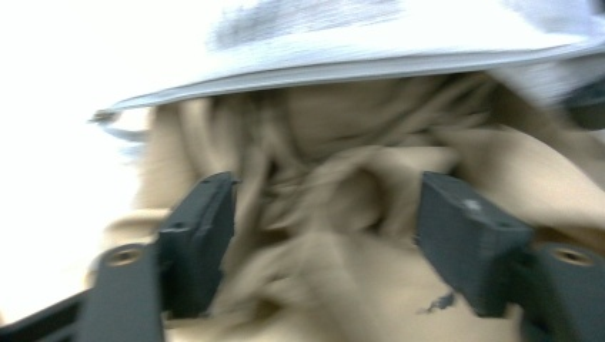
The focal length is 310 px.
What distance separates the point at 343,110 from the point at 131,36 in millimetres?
225

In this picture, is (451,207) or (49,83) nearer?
(451,207)

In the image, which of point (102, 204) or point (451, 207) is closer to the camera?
point (451, 207)

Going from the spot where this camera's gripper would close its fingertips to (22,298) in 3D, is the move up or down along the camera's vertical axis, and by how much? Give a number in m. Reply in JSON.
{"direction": "down", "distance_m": 0.052}

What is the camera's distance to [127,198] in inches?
6.90

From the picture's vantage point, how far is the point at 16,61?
251 millimetres

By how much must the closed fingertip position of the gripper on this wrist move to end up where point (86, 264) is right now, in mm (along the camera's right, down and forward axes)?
(-117, 39, 40)

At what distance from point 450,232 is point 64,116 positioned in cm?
25.1

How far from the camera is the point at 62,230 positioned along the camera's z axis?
0.541 ft

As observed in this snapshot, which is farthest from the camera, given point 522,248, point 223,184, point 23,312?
point 23,312

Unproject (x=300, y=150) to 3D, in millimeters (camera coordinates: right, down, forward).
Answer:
(-1, -11, 162)

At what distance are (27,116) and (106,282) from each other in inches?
9.08

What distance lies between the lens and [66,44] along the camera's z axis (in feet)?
0.87

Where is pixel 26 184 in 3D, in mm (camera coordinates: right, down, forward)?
(-164, 8, 182)

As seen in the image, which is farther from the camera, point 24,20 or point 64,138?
point 24,20

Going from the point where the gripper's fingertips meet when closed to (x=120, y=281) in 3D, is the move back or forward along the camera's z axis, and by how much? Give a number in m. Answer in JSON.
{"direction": "back", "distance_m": 0.057}

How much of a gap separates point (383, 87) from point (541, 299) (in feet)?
0.37

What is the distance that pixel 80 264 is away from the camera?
0.15 m

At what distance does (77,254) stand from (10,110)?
0.463 feet

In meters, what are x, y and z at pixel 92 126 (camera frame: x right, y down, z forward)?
(-0.143, -0.031, 0.209)

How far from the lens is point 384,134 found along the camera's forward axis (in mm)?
161

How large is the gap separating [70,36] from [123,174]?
18.0 cm

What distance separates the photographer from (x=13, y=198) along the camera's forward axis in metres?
0.18

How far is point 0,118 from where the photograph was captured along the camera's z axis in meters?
0.21

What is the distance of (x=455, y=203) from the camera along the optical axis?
0.263 feet

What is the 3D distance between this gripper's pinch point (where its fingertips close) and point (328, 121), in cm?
5.3

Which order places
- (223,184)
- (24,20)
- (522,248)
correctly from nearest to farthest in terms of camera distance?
(522,248), (223,184), (24,20)
